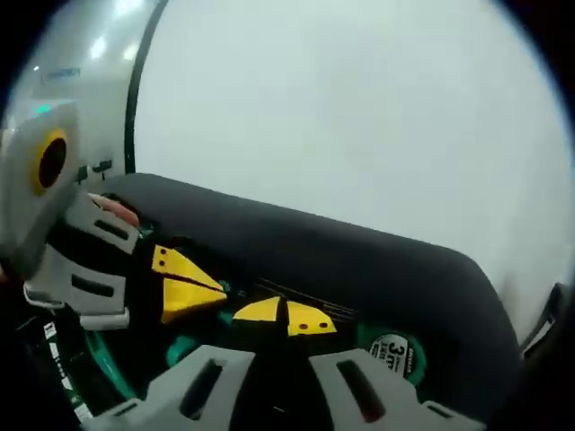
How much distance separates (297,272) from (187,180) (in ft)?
1.626

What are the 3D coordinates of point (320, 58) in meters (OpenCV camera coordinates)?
(0.067, -0.298, 0.266)

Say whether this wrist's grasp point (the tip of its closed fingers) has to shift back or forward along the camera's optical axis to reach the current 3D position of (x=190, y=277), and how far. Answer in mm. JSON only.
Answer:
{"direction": "back", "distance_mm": 22}

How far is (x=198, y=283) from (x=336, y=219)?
0.979 ft

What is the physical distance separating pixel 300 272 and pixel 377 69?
1.152 ft

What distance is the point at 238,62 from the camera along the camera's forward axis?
0.330m

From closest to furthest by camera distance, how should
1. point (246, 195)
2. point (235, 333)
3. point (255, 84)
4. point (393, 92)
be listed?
point (235, 333), point (393, 92), point (255, 84), point (246, 195)

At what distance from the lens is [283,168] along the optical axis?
14.87 inches

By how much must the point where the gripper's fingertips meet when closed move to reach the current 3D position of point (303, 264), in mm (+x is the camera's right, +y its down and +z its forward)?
(7, -6, 58)

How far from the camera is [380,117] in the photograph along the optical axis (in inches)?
10.48

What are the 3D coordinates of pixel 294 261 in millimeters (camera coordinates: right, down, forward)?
(9, 47, 189)

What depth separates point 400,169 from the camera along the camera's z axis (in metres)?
0.281

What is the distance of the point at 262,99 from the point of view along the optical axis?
0.343m

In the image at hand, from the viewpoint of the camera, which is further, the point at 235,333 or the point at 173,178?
the point at 173,178

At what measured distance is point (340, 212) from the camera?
0.356 metres

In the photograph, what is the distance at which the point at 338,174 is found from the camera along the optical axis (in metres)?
0.335

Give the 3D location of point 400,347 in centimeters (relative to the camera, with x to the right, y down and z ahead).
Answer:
(7.1, 8.1, 7.9)

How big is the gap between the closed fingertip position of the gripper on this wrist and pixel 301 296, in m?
0.012

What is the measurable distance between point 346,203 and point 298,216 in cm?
9.4

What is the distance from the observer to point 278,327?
80mm

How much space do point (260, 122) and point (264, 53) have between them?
6.72 inches

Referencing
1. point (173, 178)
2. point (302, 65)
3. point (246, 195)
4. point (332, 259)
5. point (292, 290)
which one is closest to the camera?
point (292, 290)

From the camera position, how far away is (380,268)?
18.9cm

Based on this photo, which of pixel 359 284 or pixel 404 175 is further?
pixel 404 175

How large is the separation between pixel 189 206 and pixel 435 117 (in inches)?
18.46

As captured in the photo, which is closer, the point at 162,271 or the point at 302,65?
the point at 162,271

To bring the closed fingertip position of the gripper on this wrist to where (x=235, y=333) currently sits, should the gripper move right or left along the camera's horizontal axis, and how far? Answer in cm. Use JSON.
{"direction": "left", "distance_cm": 3.2}
